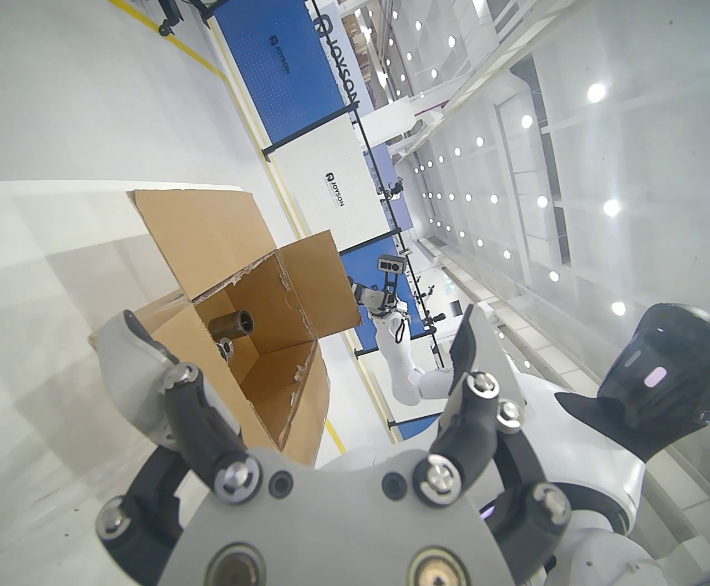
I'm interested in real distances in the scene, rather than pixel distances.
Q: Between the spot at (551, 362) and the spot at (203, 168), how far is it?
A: ~6.65m.
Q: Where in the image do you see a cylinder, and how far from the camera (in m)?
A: (233, 324), 0.50m
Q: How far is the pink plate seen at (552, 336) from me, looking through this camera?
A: Can't see any pink plate.
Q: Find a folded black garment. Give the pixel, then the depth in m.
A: Not found.
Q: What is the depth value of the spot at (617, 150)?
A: ~3.47m.
